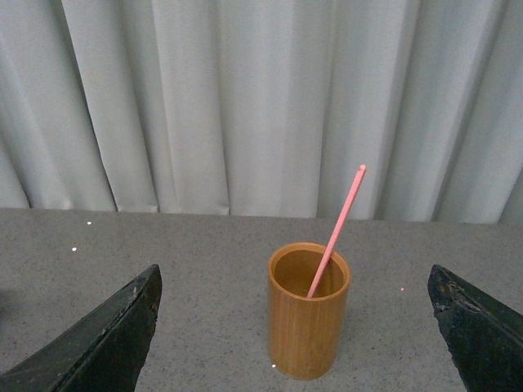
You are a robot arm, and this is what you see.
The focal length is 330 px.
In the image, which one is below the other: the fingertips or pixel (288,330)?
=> pixel (288,330)
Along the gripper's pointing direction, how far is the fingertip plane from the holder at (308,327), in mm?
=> 132
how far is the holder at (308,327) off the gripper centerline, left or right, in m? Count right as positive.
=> 0.036
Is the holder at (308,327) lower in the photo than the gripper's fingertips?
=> yes
